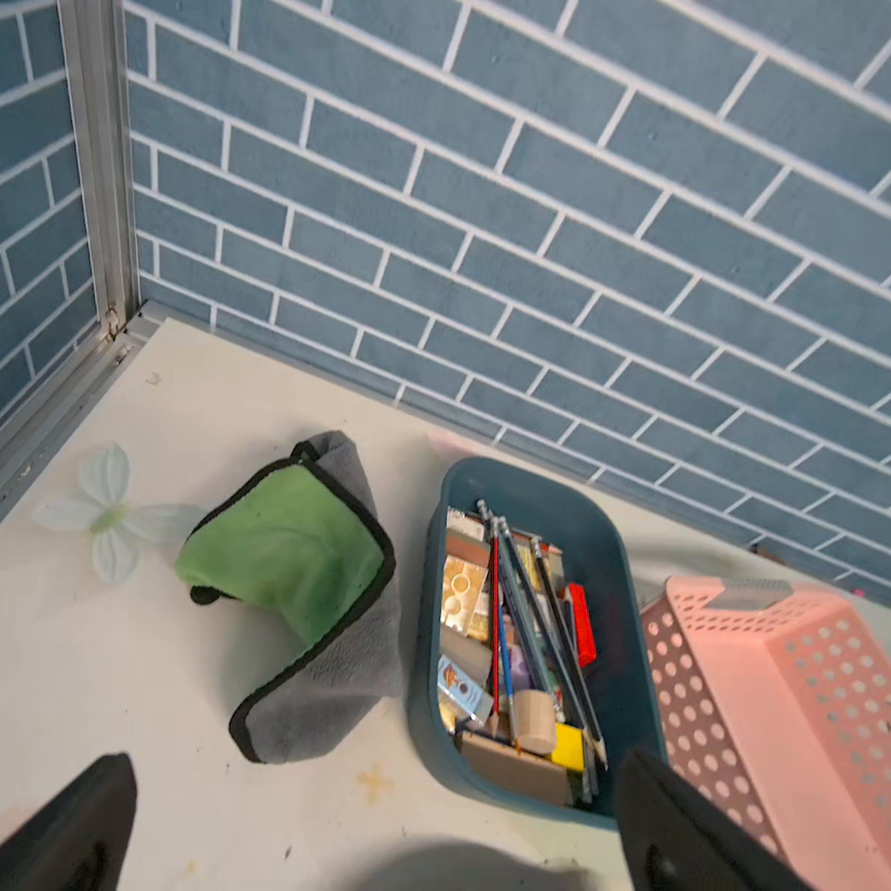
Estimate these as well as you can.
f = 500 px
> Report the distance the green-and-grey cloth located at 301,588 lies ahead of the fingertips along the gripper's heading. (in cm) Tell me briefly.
About 20.5 centimetres.
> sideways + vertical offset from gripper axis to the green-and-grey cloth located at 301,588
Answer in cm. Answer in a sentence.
You'd move 4.9 centimetres to the left and 12.8 centimetres down.
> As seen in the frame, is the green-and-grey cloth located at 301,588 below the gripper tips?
No.
